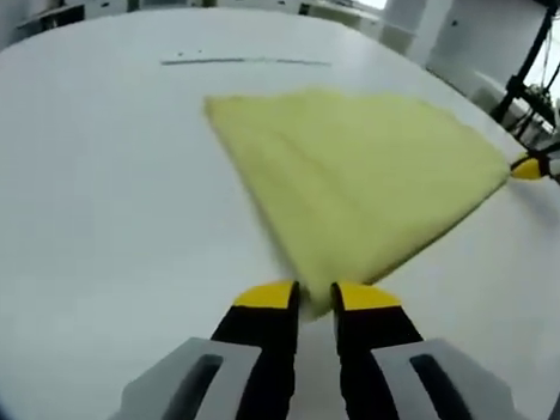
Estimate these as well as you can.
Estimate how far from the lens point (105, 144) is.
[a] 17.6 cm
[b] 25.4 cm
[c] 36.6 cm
[a]

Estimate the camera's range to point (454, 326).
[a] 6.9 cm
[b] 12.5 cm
[b]

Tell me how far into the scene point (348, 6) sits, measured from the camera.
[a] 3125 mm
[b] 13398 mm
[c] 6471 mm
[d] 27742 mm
[a]

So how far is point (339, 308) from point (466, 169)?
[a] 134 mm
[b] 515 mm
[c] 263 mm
[c]

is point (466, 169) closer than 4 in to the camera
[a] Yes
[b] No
[b]

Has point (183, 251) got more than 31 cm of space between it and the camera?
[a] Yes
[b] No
[b]

